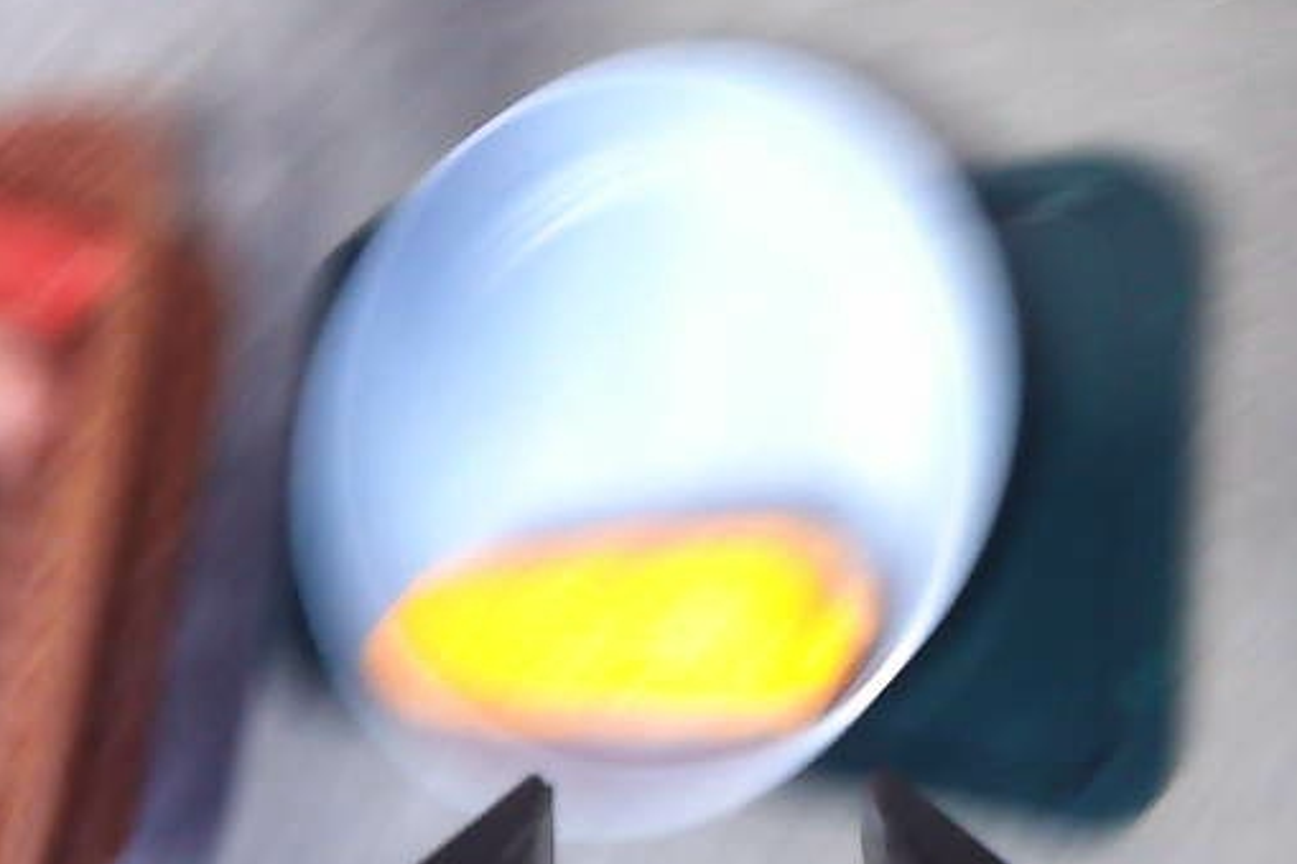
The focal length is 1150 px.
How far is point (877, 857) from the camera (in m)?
0.110
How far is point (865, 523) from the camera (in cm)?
28.6
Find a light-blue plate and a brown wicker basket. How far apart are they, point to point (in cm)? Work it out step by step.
Light-blue plate: at (699, 281), depth ≈ 31.9 cm
Brown wicker basket: at (26, 740), depth ≈ 31.9 cm
Offset in the image plane ≈ 22.5 cm
Depth offset = 31.9 - 31.9 = 0.0 cm
Distance = √(offset in the image plane² + depth offset²) = √(22.5² + 0.0²) = 22.5 cm
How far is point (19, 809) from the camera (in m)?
0.319
